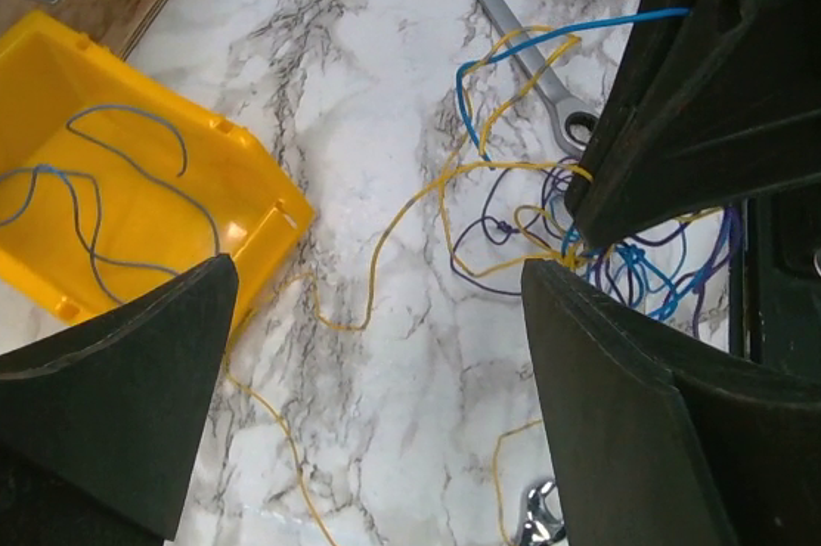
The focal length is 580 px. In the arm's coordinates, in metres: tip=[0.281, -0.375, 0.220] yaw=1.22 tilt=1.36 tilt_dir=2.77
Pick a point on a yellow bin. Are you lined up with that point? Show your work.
Yellow bin: pixel (0, 115)
Going straight down, the gripper lands at: (370, 402)
Error right in the picture ≈ -0.204 m
Error up in the picture ≈ 0.134 m
Picture right, in the arm's axes = (cos(yaw), sin(yaw)) = (cos(1.22), sin(1.22)) = (0.344, 0.939)
Picture up, in the arm's axes = (-sin(yaw), cos(yaw)) = (-0.939, 0.344)
Move = error right · picture right + error up · picture up = -0.204 · (0.344, 0.939) + 0.134 · (-0.939, 0.344) = (-0.196, -0.145) m
Goal = tip + move = (0.281, -0.375) + (-0.196, -0.145) = (0.085, -0.520) m
Length of the move = √((-0.196)² + (-0.145)²) = 0.244 m
Lined up (within 0.02 m)? 0.244 ≥ 0.02, so no
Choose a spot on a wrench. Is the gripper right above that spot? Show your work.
Wrench: pixel (572, 115)
Going straight down, the gripper lands at: (370, 402)
Error right in the picture ≈ 0.138 m
Error up in the picture ≈ 0.194 m
Picture right, in the arm's axes = (cos(yaw), sin(yaw)) = (cos(1.22), sin(1.22)) = (0.344, 0.939)
Picture up, in the arm's axes = (-sin(yaw), cos(yaw)) = (-0.939, 0.344)
Move = error right · picture right + error up · picture up = 0.138 · (0.344, 0.939) + 0.194 · (-0.939, 0.344) = (-0.135, 0.196) m
Goal = tip + move = (0.281, -0.375) + (-0.135, 0.196) = (0.146, -0.179) m
Length of the move = √((-0.135)² + 0.196²) = 0.238 m
Lined up (within 0.02 m)? 0.238 ≥ 0.02, so no
